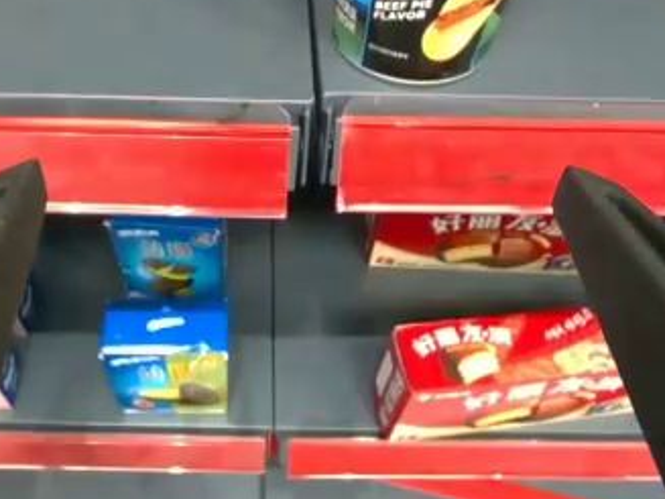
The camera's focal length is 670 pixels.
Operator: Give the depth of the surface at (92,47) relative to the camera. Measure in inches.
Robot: The depth is 10.3 inches.
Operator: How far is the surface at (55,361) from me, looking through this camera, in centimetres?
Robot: About 60.3 centimetres from the camera.
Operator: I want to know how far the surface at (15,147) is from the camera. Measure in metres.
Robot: It's about 0.247 metres away.
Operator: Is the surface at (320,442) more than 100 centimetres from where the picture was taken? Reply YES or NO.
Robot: NO
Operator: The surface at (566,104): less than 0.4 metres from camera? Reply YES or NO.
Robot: YES
